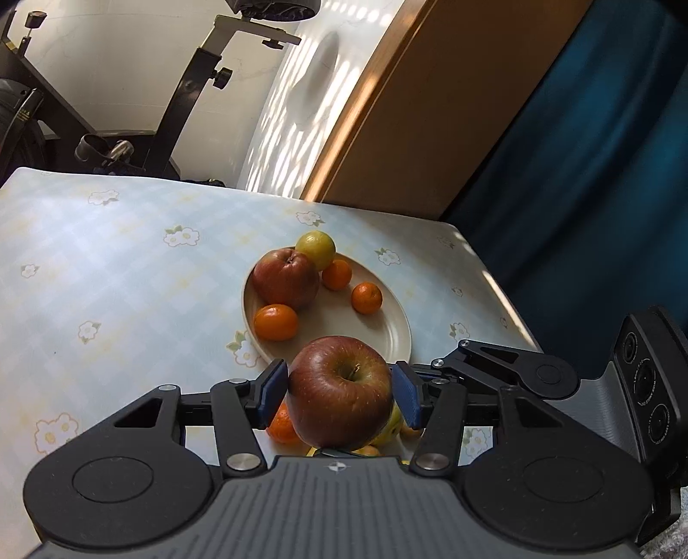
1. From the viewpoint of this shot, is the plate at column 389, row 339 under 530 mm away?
yes
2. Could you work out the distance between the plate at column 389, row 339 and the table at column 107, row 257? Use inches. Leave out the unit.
13.1
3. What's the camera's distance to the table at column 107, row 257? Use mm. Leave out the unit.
278
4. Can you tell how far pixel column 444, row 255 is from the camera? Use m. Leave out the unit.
0.588
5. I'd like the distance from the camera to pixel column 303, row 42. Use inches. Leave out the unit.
26.4
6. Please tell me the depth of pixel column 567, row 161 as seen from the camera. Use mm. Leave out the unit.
504
